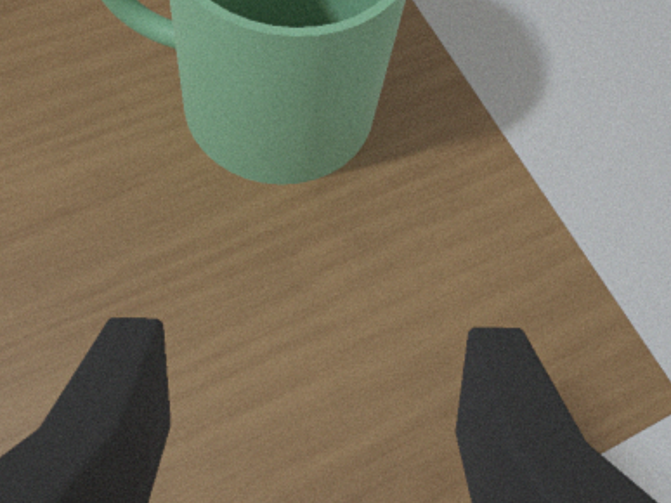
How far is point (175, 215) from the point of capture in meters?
0.28

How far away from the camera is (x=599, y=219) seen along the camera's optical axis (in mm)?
295

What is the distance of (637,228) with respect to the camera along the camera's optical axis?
0.29 m

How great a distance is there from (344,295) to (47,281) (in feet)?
0.34

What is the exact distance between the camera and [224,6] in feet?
0.94

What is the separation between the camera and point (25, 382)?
9.71 inches

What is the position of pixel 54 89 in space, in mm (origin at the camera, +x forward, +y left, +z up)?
(292, 110, 63)

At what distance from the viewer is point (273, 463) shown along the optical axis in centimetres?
24.5

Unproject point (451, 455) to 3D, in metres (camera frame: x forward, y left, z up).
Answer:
(0.252, -0.038, -0.067)

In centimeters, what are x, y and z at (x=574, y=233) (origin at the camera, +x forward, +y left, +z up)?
(29.1, -9.1, 0.7)

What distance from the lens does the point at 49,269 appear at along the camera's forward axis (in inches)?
10.34

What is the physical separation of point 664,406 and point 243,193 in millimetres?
168

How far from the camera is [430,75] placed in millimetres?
314

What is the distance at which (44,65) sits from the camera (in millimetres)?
296
